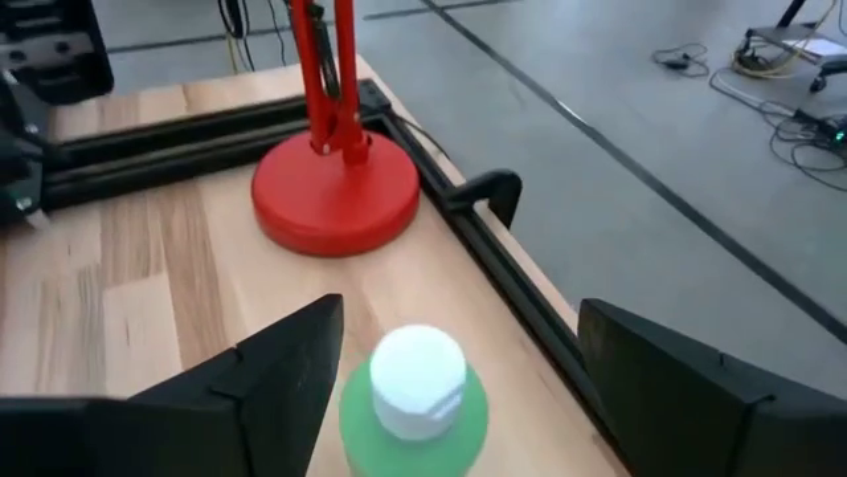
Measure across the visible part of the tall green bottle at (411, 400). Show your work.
Physical size: about 4.8 cm
Endpoints: (342, 400), (486, 400)
Size in the image = 486 - 342 = 144 px
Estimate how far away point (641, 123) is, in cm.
216.9
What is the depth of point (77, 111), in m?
0.460
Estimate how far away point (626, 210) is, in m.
1.736
